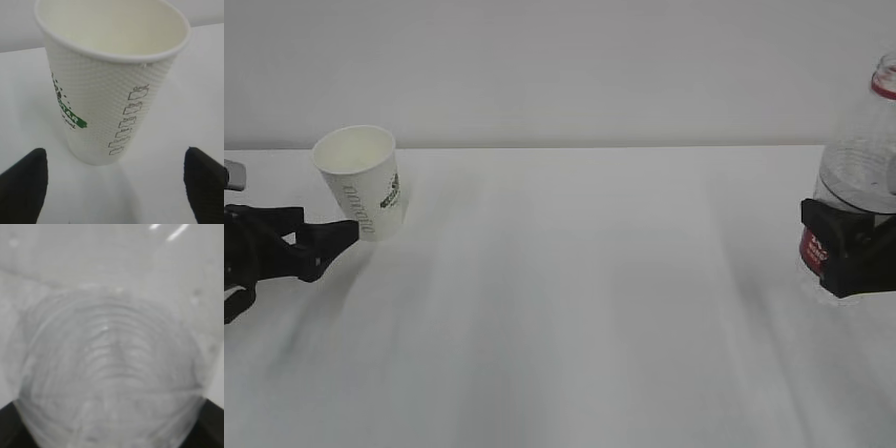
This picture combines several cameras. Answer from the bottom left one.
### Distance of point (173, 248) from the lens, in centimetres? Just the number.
35.5

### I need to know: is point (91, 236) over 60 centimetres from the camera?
no

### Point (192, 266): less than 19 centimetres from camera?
no

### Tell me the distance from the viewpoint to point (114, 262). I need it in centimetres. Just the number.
39.4

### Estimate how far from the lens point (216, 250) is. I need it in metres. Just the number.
0.338

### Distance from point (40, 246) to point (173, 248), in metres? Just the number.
0.238

